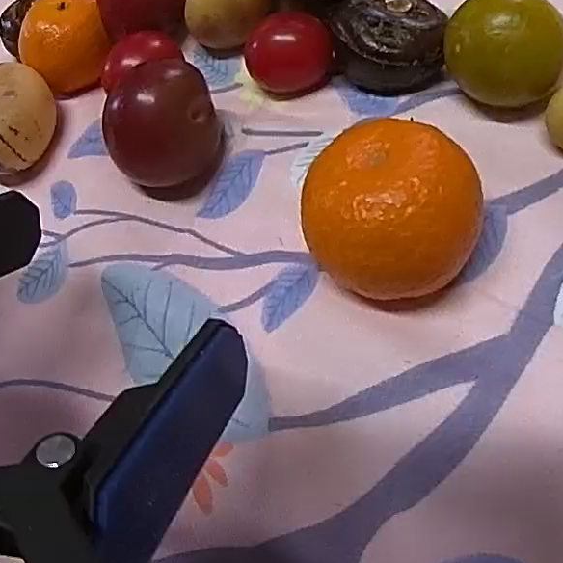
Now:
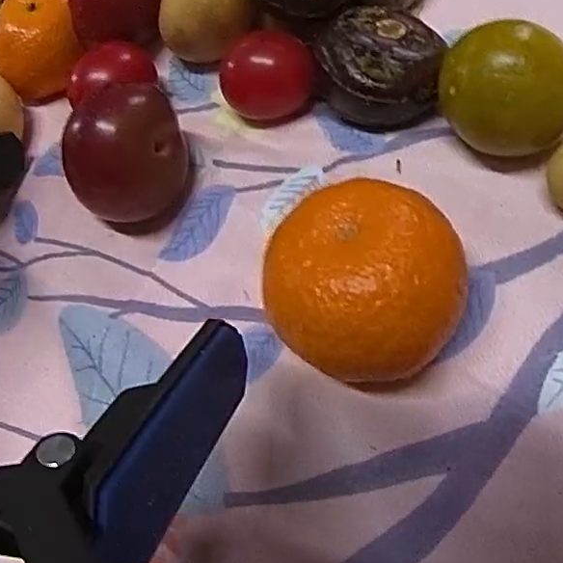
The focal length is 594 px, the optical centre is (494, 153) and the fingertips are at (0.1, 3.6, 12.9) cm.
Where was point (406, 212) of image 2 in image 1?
[427, 138]
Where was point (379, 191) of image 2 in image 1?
[401, 126]
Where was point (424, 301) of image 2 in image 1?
[448, 210]
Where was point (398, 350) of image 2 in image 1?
[427, 257]
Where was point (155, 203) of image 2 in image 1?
[192, 167]
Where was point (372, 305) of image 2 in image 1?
[403, 212]
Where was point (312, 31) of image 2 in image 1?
[328, 10]
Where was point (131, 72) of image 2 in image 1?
[164, 54]
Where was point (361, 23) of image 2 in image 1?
[371, 0]
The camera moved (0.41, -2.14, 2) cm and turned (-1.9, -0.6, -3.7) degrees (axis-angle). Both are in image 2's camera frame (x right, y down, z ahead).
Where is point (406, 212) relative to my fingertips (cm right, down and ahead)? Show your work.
Same point in image 1: (427, 138)
Lens distortion: small
With the camera's turn undone = (427, 138) rotated by (1.9, 0.6, 3.7) degrees = (435, 114)
Shift in y = 114 - 212 = -98 px
Pixels from centre = 114 - 153 = -39 px
Depth = (focal length * move down - pixels from centre * move ahead) / shift = (594 * (-2.14) - (-39) * 2) / (-98) = (-1271.16 - (-78)) / (-98) = -1193.16 / (-98) = 12.2 cm
Right of the camera = (x - centre x) * depth / focal length = (406 - 494) * 12.2 / 594 = -1.8 cm
Down from the camera = (y - centre y) * depth / focal length = (212 - 153) * 12.2 / 594 = 1.2 cm
From the fingertips = (right, down, depth) - fingertips = (-1.8, 1.2, 12.2) - (0.1, 3.6, 12.9) = (-1.9, -2.4, -0.7) cm
Would the fingertips close on that exact spot? no
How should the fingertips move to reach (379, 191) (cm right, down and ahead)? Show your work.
Same point in image 1: (401, 126)
Lens distortion: small
With the camera's turn undone = (401, 126) rotated by (1.9, 0.6, 3.7) degrees = (410, 101)
Shift in y = 101 - 191 = -90 px
Pixels from centre = 101 - 153 = -52 px
Depth = (focal length * move down - pixels from centre * move ahead) / shift = (594 * (-2.14) - (-52) * 2) / (-90) = (-1271.16 - (-104)) / (-90) = -1167.16 / (-90) = 13.0 cm
Right of the camera = (x - centre x) * depth / focal length = (379 - 494) * 13.0 / 594 = -2.5 cm
Down from the camera = (y - centre y) * depth / focal length = (191 - 153) * 13.0 / 594 = 0.8 cm
From the fingertips = (right, down, depth) - fingertips = (-2.5, 0.8, 13.0) - (0.1, 3.6, 12.9) = (-2.6, -2.8, 0.1) cm
Would the fingertips close on that exact spot? no
